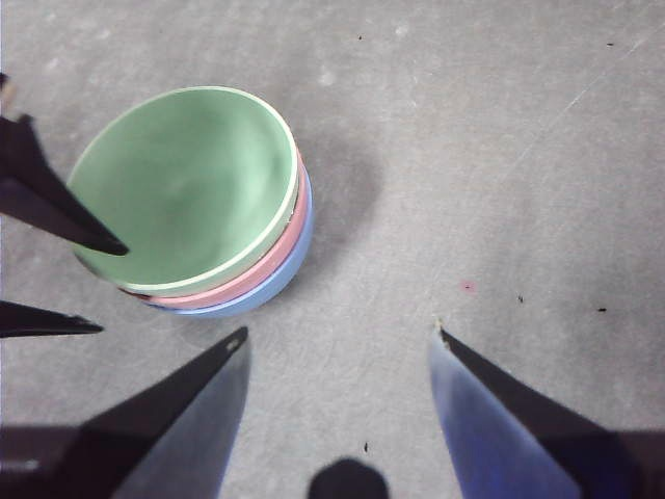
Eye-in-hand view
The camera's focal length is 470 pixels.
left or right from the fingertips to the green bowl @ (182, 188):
Left.
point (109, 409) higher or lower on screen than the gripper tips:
Lower.
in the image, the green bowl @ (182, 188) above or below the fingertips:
Above.
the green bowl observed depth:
0.37 metres.
